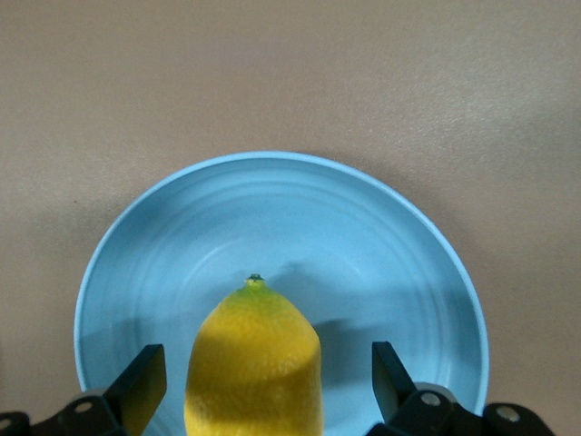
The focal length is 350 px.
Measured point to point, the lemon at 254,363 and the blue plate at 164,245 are 8.4 cm apart.
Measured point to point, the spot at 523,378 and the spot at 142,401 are 18.5 cm apart.
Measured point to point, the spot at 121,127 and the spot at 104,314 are 10.0 cm apart.
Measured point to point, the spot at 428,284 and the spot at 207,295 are 11.3 cm apart.
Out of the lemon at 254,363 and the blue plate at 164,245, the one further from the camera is the blue plate.
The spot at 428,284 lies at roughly 16.7 cm from the camera.
